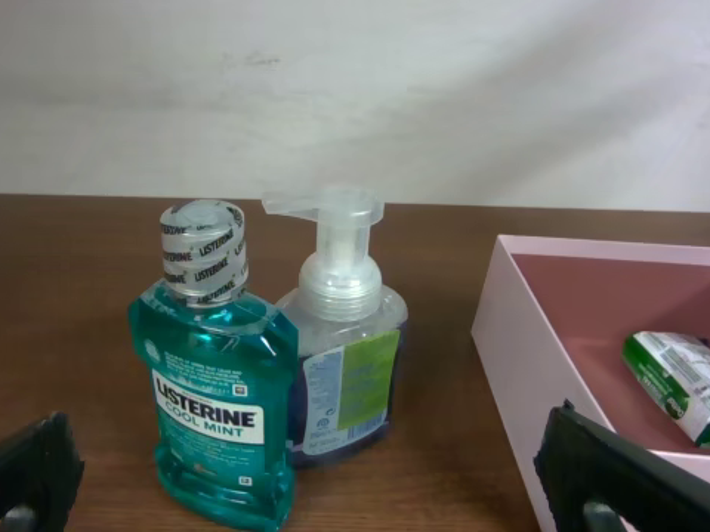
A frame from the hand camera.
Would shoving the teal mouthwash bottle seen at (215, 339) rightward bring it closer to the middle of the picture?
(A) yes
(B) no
A
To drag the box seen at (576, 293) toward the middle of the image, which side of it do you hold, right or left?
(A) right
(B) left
B
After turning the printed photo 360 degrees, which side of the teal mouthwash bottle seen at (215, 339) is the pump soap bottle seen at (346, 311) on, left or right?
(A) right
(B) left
A
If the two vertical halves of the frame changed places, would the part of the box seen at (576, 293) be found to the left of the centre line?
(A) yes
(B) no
A
